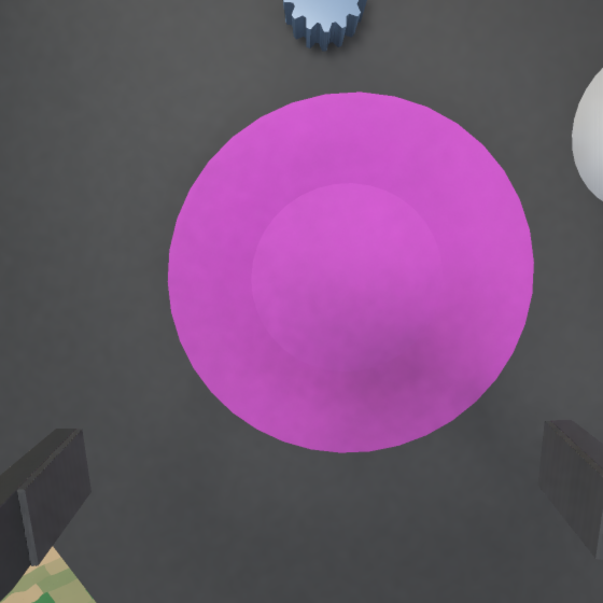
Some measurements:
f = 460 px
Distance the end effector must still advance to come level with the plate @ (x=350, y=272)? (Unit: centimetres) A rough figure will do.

Still 12 cm.

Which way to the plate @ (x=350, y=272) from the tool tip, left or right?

I'm going with right.

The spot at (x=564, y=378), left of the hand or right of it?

Right, as far as I can tell.

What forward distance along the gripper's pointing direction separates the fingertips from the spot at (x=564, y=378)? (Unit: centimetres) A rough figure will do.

13 cm ahead.

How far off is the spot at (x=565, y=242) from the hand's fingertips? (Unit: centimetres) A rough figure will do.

About 18 cm.

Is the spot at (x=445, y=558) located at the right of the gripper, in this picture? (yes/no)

Yes

